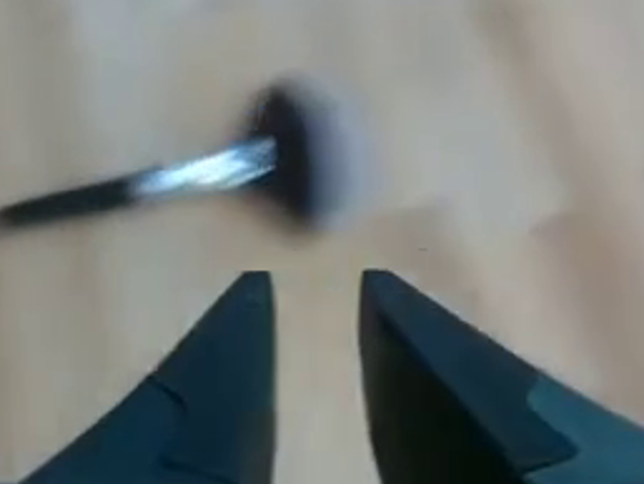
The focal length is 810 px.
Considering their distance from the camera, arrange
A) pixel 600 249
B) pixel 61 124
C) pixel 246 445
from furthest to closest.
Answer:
pixel 61 124, pixel 600 249, pixel 246 445

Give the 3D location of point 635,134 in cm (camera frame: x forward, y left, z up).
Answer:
(32.4, -12.0, 4.2)

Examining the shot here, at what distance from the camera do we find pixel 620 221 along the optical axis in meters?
0.313

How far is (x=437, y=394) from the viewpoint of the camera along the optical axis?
3.06 inches

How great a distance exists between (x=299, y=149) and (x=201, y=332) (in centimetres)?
25.1

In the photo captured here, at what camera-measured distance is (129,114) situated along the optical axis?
35.0cm

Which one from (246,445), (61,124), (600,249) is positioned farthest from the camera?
(61,124)

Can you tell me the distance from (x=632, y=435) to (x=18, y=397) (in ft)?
0.936

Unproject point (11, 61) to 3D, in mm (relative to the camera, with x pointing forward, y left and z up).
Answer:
(366, 146, 84)

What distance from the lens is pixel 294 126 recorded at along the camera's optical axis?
1.097ft

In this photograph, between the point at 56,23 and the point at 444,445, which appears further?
the point at 56,23

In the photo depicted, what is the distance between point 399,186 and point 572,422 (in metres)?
0.259

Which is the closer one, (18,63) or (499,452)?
(499,452)

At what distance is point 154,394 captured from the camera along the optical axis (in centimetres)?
7.2

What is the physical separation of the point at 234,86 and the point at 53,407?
0.494 feet

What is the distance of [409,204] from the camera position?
0.323m

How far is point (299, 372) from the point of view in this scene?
305 mm

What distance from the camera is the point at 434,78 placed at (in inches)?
13.41

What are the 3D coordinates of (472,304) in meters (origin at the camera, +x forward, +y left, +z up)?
(0.308, -0.054, -0.022)

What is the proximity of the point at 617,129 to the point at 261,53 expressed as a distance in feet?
0.488

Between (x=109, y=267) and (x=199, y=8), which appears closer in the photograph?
(x=109, y=267)

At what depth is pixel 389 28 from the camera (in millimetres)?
351

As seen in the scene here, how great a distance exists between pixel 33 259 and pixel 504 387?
289 mm
